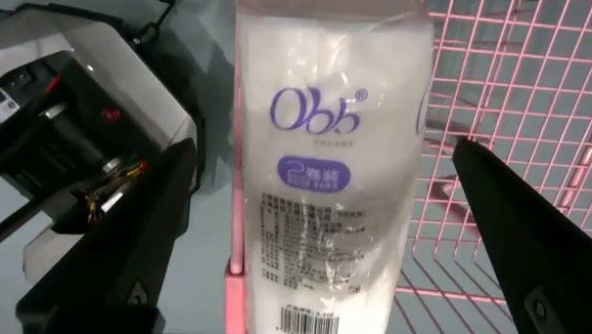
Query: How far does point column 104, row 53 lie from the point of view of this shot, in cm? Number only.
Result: 60.5
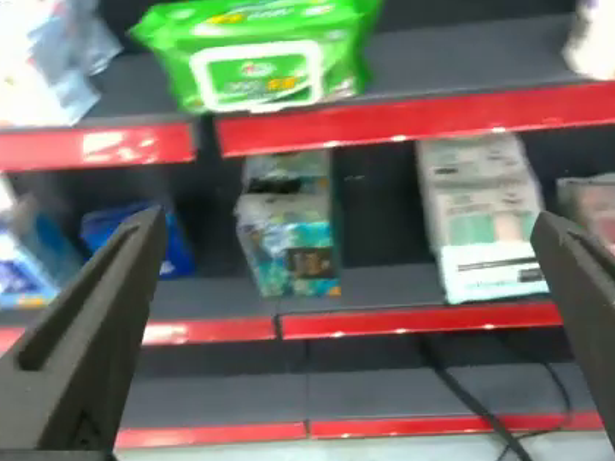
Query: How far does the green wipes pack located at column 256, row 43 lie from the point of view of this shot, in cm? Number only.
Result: 43.8
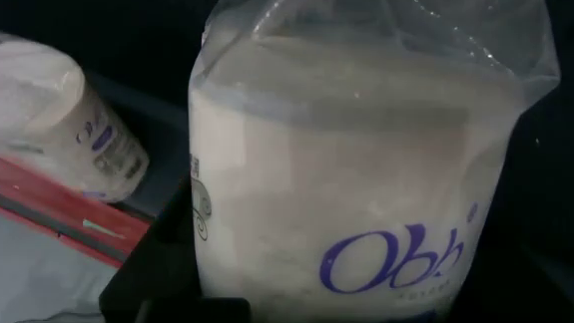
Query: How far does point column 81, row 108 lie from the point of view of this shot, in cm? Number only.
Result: 23.2
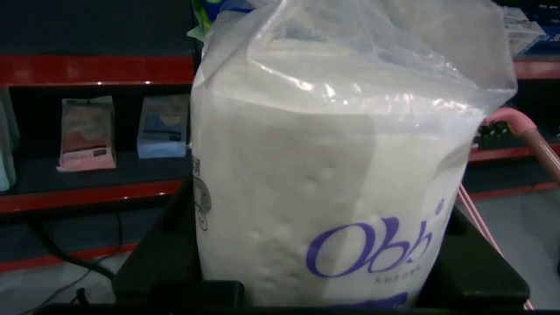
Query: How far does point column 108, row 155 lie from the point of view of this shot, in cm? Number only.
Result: 69.7
